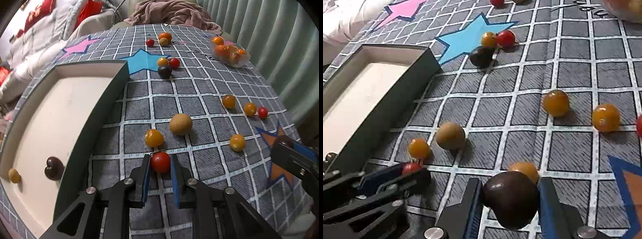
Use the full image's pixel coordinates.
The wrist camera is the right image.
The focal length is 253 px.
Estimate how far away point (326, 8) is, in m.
1.762
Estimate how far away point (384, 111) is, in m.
0.260
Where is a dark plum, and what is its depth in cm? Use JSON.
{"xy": [511, 199], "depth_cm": 10.9}
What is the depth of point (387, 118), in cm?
26.5
